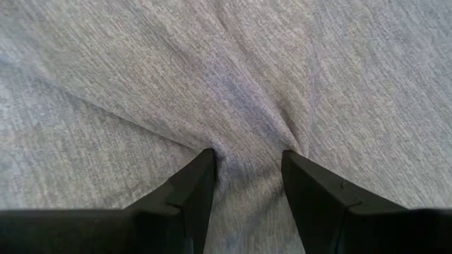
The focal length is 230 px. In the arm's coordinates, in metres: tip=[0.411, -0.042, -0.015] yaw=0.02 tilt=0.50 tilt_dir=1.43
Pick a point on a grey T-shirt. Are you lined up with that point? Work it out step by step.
Grey T-shirt: at (248, 166)
Where the gripper would land: (247, 166)
Error right in the picture ≈ -0.001 m
Error up in the picture ≈ 0.000 m
Picture right, in the arm's axes = (cos(yaw), sin(yaw)) = (cos(0.02), sin(0.02)) = (1.000, 0.020)
Picture up, in the arm's axes = (-sin(yaw), cos(yaw)) = (-0.020, 1.000)
Move = error right × picture right + error up × picture up = -0.001 × (1.000, 0.020) + 0.000 × (-0.020, 1.000) = (-0.001, 0.000) m
New position = tip + move = (0.411, -0.042) + (-0.001, 0.000) = (0.410, -0.042) m
Length of the move = √((-0.001)² + 0.000²) = 0.001 m
Lined up (within 0.02 m)? 0.001 < 0.02, so yes
